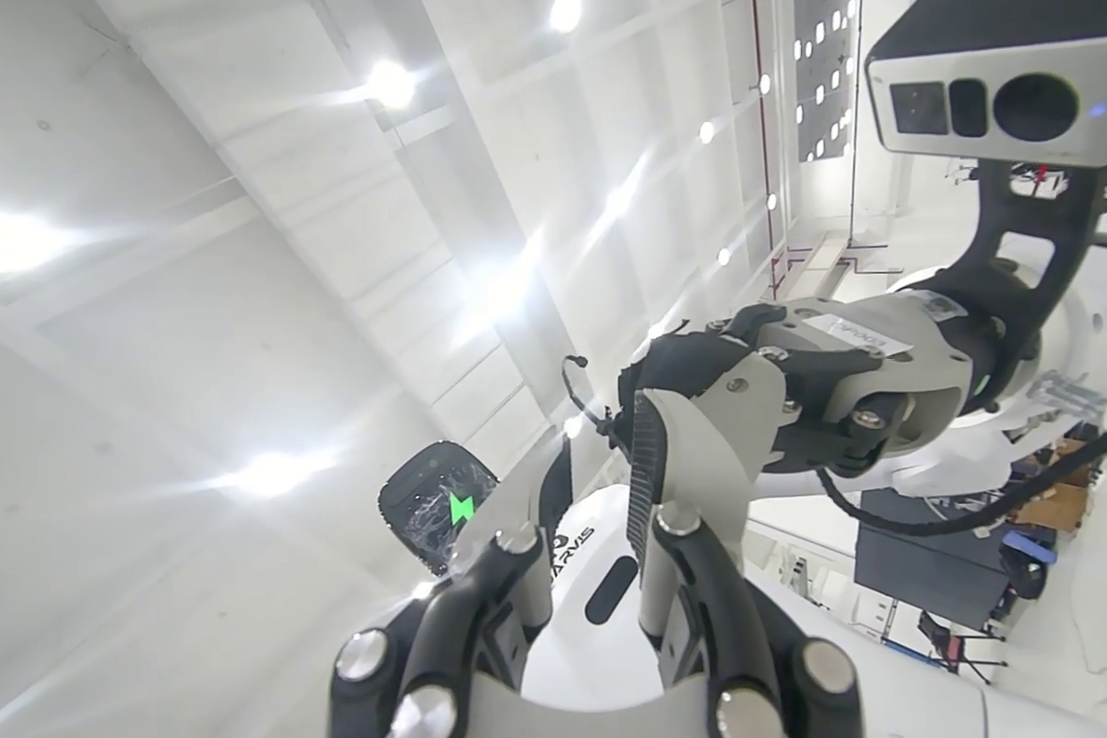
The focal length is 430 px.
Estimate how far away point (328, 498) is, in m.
3.536
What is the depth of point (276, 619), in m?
3.364
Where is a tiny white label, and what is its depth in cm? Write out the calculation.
Position in the image: (836, 326)
Edges: (812, 317), (900, 352)
Span in pixels = sqrt((900 - 812)**2 + (352 - 317)**2) = 95 px
Real span ~ 3.3 cm
Distance from the camera = focal length * real span / span in pixels = 430 * 3.3 / 95 = 14.9 cm
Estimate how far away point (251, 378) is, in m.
3.086
